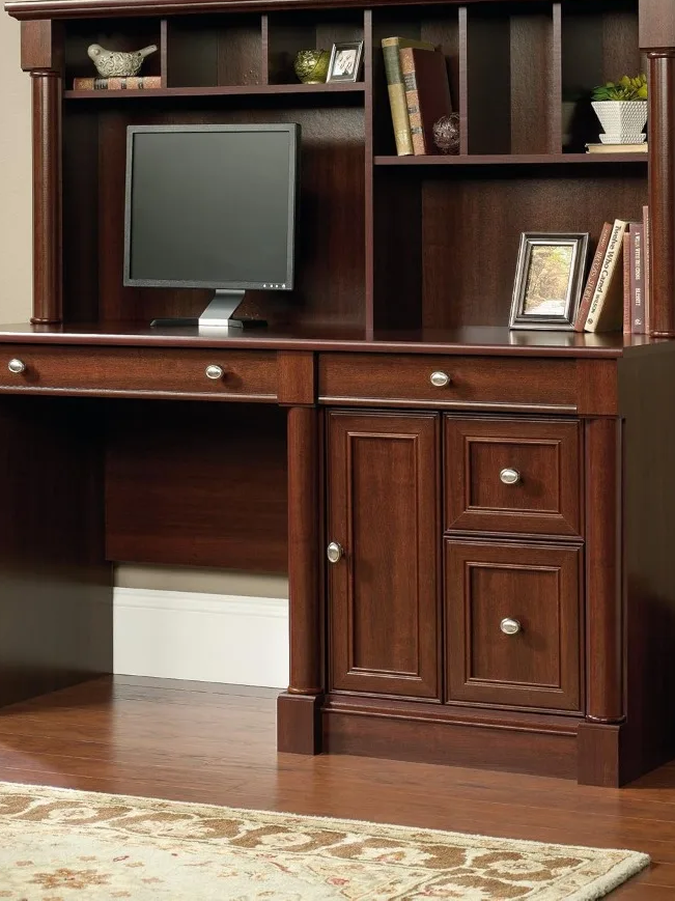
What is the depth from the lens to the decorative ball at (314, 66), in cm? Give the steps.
Edge pixels: (293, 65), (328, 65)
Real size across the view ≈ 7.8 cm
Size in the image = 328 - 293 = 35 px
Focal length ≈ 3120 px
Distance from the camera = focal length * real size / size in the image = 3120 * 7.8 / 35 = 695.3 cm
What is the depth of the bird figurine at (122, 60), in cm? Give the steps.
Edge pixels: (87, 49), (156, 51)
Real size across the view ≈ 15.9 cm
Size in the image = sqrt((156 - 87)^2 + (51 - 49)^2) = 69 px
Distance from the camera = focal length * real size / size in the image = 3120 * 15.9 / 69 = 719.0 cm
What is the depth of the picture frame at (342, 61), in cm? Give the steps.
Edge pixels: (345, 42), (345, 82)
Real size across the view ≈ 8.8 cm
Size in the image = 82 - 42 = 40 px
Distance from the camera = focal length * real size / size in the image = 3120 * 8.8 / 40 = 686.4 cm
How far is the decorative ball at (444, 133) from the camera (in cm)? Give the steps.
Edge pixels: (451, 112), (451, 154)
Real size across the view ≈ 9.0 cm
Size in the image = 154 - 112 = 42 px
Distance from the camera = focal length * real size / size in the image = 3120 * 9.0 / 42 = 668.6 cm
